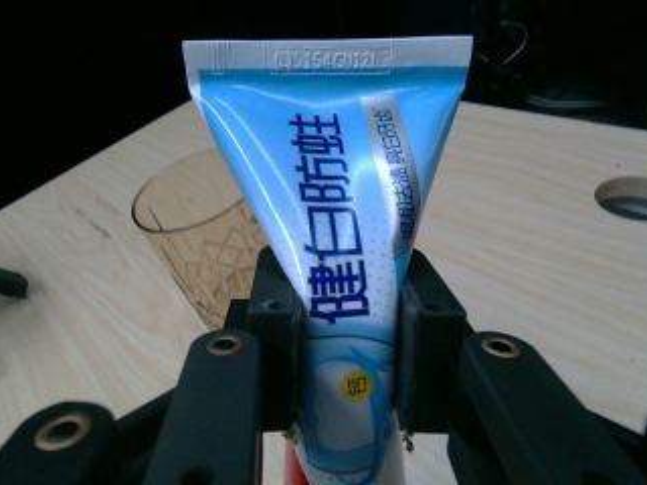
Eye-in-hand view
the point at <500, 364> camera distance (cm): 6.6
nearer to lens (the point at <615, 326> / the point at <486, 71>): point at <615, 326>
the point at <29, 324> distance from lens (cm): 34.3
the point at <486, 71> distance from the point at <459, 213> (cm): 128.3
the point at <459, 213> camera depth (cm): 33.3
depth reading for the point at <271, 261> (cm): 9.3
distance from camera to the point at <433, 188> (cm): 36.1
